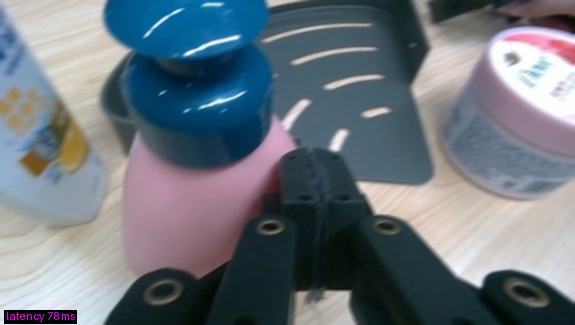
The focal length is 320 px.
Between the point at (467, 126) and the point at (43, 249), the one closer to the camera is the point at (43, 249).
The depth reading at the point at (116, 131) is 19.3 centimeters.
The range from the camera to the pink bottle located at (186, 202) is 9.8 centimeters.
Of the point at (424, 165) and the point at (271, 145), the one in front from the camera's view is the point at (271, 145).
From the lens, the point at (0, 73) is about 11.7 centimeters away.
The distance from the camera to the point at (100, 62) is 26.7 centimeters.
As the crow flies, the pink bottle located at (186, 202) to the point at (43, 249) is 13.5 centimeters.
